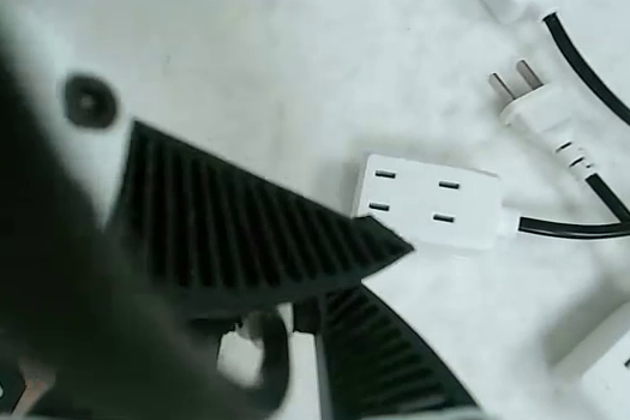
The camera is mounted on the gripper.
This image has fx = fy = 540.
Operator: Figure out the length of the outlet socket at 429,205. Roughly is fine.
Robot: Approx. 0.05 m
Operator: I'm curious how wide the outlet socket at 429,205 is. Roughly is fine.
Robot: Approx. 0.03 m
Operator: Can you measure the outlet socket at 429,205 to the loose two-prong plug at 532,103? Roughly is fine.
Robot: Approx. 0.06 m
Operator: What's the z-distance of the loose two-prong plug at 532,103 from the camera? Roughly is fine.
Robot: Approx. 0.20 m
